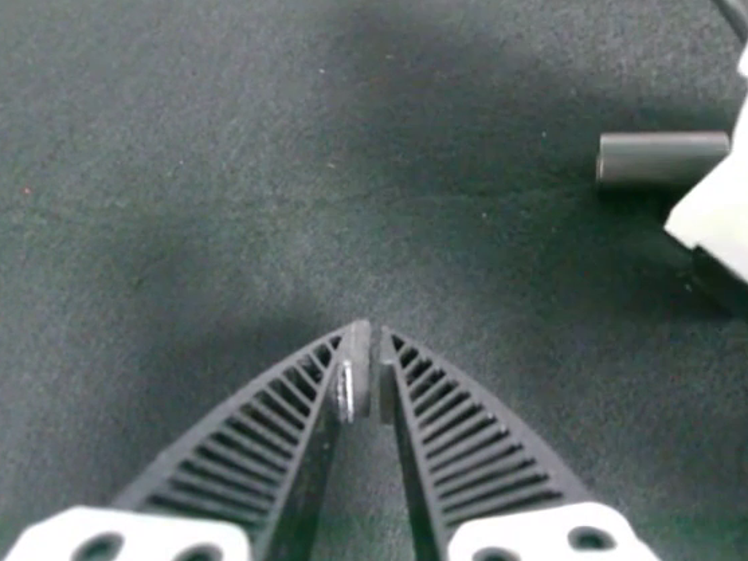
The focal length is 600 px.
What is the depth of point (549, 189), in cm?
19.0
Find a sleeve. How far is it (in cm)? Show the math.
Pixel: (660, 157)
Edges: (663, 133), (663, 192)
Apparent size = 192 - 133 = 59 px
Actual size ≈ 1.7 cm
Distance = focal length * actual size / apparent size = 600 * 1.7 / 59 = 17.3 cm
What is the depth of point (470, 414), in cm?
10.5
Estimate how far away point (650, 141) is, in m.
0.172
